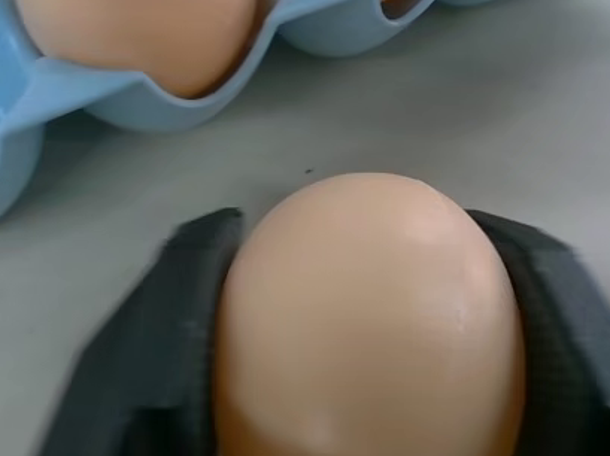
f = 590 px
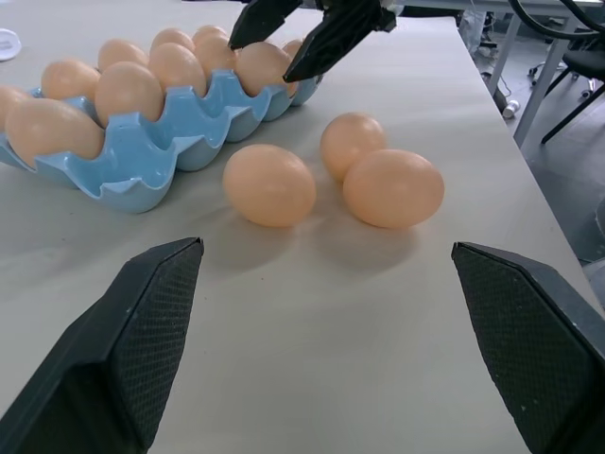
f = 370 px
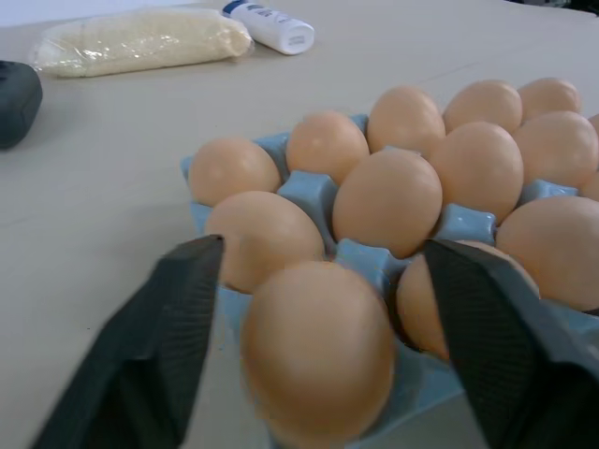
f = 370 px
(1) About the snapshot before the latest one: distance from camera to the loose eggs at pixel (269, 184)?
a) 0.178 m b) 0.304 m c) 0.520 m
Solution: a
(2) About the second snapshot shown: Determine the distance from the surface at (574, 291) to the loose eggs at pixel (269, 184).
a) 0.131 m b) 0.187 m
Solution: a
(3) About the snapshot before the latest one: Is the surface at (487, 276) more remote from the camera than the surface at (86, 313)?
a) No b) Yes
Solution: b
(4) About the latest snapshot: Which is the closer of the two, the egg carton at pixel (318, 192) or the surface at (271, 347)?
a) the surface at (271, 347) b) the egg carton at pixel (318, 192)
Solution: a
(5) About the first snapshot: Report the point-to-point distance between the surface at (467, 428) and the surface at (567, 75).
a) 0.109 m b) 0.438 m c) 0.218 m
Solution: a
